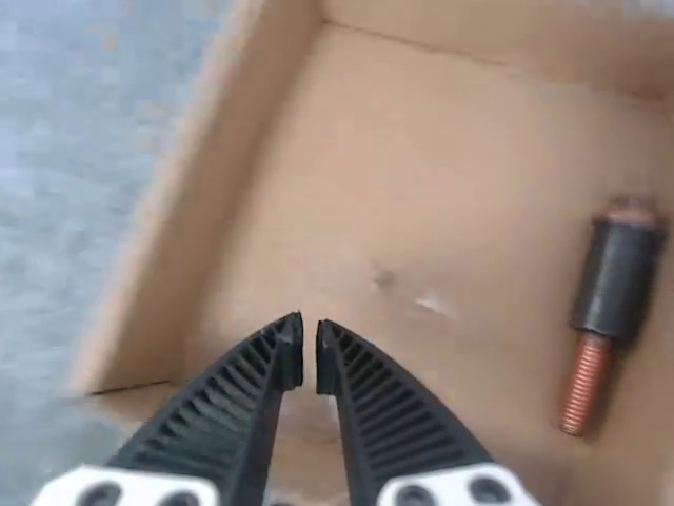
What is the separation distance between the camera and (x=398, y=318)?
19.5 cm

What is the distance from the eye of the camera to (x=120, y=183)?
0.226m

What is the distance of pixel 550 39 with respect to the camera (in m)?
0.188

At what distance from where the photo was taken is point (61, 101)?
0.235m

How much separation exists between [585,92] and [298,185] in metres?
0.128

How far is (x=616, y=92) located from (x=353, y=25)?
0.390 feet

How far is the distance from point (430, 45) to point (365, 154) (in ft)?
0.191

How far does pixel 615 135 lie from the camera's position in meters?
0.196

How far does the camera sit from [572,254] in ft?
0.627

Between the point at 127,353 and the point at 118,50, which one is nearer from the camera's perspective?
the point at 127,353

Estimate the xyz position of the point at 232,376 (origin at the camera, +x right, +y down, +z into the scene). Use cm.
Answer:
(-2.6, 2.8, 10.7)

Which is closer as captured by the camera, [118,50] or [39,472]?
[39,472]

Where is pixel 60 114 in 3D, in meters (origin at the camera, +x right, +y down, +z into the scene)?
(-0.141, -0.068, 0.234)

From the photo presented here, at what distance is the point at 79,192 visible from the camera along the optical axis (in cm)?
22.4

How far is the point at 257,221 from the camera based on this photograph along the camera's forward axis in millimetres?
212

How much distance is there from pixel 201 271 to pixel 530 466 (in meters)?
0.151

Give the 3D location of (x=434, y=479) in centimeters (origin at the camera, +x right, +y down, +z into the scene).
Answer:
(1.4, 3.6, 7.7)

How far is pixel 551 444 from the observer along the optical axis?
7.07 inches

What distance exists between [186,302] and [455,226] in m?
0.116

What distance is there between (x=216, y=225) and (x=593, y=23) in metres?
0.165
